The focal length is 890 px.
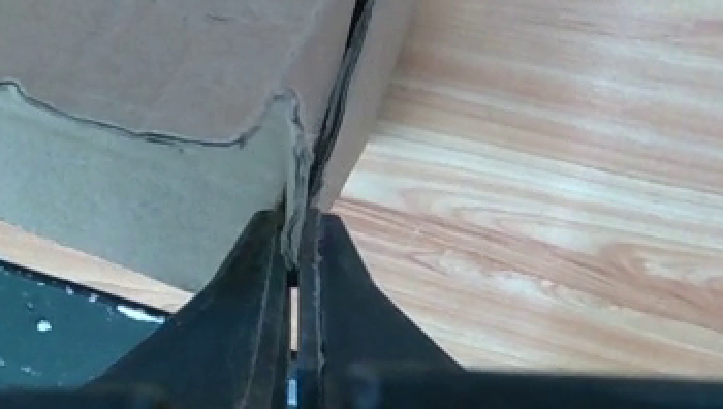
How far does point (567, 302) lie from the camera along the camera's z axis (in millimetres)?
342

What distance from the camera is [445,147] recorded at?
0.33 meters

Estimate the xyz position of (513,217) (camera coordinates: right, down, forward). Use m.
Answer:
(0.055, 0.004, 0.334)

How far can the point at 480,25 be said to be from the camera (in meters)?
0.31

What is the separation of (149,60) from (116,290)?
0.836 ft

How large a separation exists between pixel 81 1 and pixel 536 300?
0.806 feet

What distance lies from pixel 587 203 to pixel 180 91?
23.0 cm

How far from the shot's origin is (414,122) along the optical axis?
0.33 meters

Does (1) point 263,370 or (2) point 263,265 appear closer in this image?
(1) point 263,370

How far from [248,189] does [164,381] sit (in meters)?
0.05

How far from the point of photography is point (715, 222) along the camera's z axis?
1.065 feet

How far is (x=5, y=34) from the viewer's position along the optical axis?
0.422ft

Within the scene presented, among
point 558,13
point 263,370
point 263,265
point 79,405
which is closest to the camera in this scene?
point 79,405

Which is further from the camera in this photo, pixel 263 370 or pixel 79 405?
pixel 263 370

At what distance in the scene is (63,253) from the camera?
364 millimetres

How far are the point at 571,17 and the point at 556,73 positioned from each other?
20 millimetres

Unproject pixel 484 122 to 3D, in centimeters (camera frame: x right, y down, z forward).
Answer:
(4.4, -3.0, 32.4)

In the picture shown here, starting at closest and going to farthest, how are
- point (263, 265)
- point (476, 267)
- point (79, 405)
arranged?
1. point (79, 405)
2. point (263, 265)
3. point (476, 267)

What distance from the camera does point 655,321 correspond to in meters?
0.34

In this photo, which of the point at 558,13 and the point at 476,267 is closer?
the point at 558,13

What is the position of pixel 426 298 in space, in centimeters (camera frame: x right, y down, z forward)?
(2.4, 3.5, 34.9)

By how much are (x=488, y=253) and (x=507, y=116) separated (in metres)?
0.05

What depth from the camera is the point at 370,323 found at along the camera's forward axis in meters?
0.10
